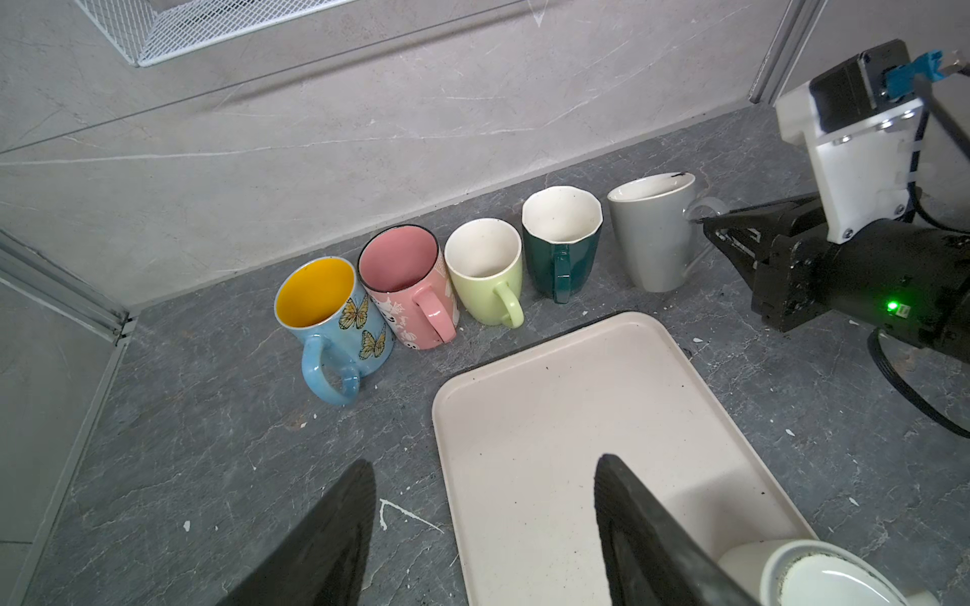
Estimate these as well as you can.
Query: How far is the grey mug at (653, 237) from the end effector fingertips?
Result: ~31.2cm
